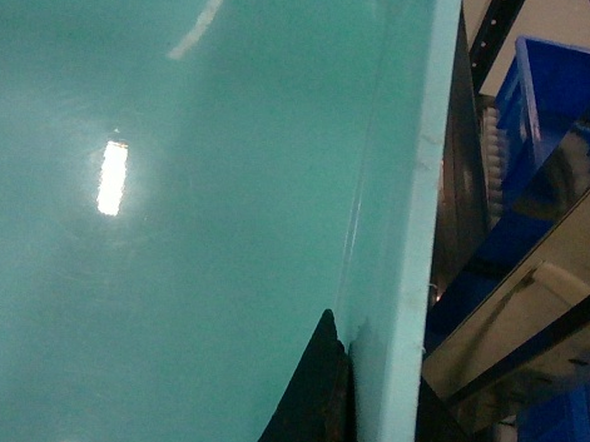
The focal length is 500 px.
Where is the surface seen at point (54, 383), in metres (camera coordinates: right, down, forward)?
(-0.075, 0.051, 0.158)

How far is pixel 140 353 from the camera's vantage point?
159 millimetres

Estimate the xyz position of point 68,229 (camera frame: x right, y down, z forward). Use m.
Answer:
(-0.076, 0.003, 0.171)

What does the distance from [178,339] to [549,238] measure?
0.187 metres

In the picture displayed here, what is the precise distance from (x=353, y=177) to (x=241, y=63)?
0.060 m

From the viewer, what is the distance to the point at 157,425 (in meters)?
0.152

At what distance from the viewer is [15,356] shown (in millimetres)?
161

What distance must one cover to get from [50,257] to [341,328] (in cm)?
12.1

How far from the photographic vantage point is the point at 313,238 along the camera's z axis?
0.533 feet

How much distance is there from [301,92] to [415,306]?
0.395 feet

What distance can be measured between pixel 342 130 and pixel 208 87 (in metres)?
0.051

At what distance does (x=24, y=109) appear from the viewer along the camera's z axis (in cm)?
18.2

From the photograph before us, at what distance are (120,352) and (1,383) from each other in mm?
38

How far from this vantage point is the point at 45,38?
18.8 centimetres

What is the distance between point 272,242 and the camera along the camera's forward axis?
165 mm

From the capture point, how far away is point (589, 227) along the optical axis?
22.3cm

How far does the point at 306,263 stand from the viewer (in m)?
0.161

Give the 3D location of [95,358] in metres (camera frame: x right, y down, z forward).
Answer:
(-0.062, 0.043, 0.159)
